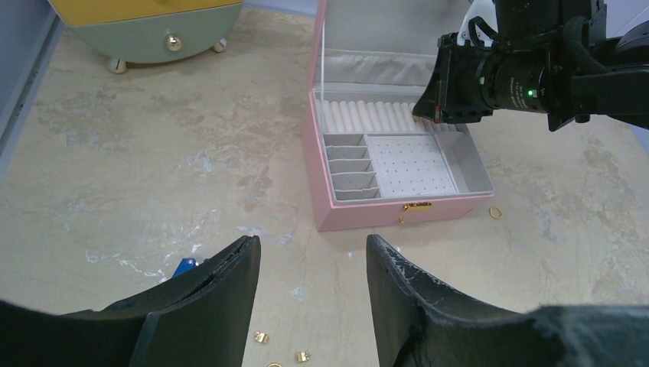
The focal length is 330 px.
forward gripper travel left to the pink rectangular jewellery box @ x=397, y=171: 21.5 cm
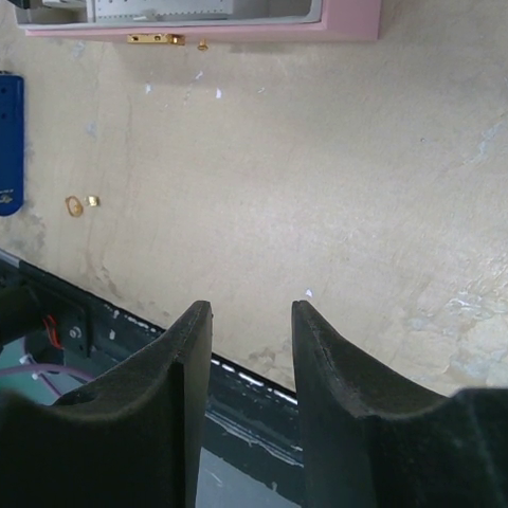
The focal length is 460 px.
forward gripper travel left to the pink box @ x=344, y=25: 15.1 cm
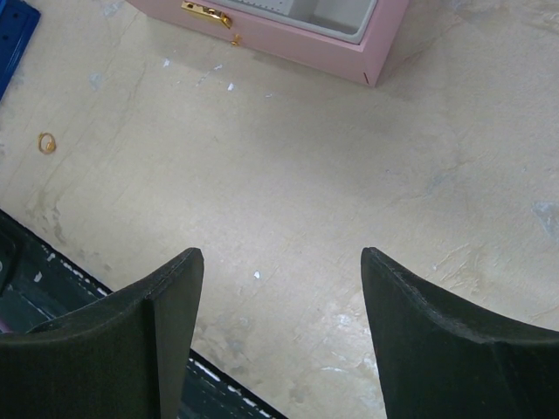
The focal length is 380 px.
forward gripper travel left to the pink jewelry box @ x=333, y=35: 13.5 cm
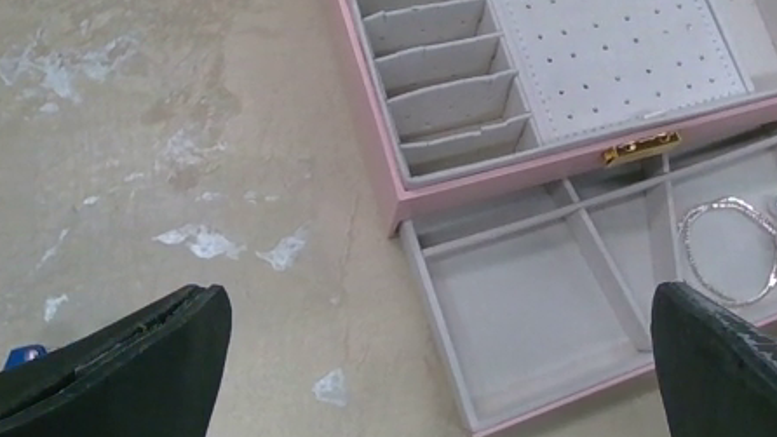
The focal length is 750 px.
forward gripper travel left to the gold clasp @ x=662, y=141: 15.9 cm
